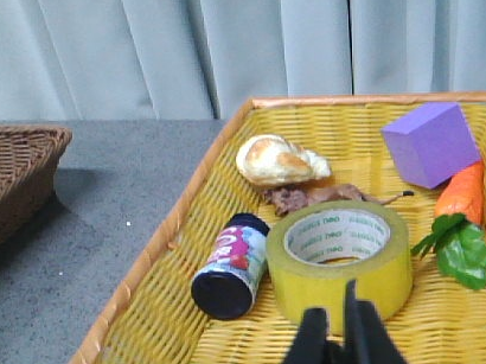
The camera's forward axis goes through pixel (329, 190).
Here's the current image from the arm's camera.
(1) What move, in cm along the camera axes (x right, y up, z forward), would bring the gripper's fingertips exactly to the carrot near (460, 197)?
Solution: (10.9, 2.6, 38.1)
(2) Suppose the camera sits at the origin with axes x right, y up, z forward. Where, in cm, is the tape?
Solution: (0.0, -4.6, 49.4)
